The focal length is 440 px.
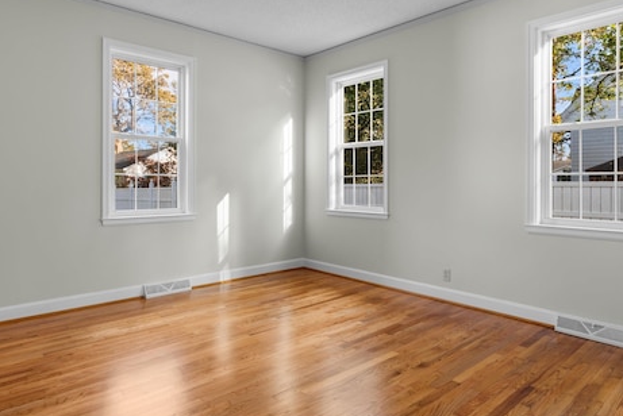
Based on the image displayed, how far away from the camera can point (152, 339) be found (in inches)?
131

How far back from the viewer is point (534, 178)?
3.78m

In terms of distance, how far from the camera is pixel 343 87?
5.59 meters

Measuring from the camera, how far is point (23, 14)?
364cm

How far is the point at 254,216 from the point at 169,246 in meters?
1.17

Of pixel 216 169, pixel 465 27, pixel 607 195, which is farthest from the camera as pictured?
pixel 216 169

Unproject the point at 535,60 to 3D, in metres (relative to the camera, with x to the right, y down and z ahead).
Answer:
(1.92, -1.28, 3.72)

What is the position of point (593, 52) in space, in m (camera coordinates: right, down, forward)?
(2.29, -1.27, 3.52)

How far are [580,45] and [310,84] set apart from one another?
3219 mm

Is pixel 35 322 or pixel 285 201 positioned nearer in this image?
pixel 35 322

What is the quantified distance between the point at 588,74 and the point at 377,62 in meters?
2.14

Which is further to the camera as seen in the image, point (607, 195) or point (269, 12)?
point (269, 12)

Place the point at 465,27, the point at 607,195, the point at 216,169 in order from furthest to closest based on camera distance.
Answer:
the point at 216,169 > the point at 465,27 > the point at 607,195

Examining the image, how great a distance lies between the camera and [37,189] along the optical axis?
379 cm

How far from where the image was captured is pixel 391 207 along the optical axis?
4.94 metres

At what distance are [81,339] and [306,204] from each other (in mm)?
3345

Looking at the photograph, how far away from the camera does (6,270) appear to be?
366 cm

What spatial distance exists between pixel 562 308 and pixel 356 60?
341 cm

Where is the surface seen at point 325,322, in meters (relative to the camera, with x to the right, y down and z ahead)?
(0.11, 0.96, 3.78)

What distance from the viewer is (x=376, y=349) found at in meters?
3.18

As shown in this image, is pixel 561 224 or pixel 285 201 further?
pixel 285 201

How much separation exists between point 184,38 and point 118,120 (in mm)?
1183

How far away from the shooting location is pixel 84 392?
8.18 ft
